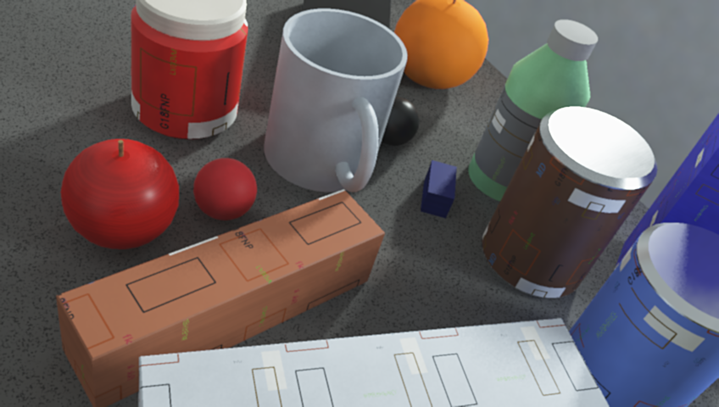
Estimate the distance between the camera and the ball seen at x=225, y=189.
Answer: roughly 0.416 m
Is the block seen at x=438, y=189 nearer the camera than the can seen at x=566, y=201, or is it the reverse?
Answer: the can
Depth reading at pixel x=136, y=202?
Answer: roughly 0.372 m
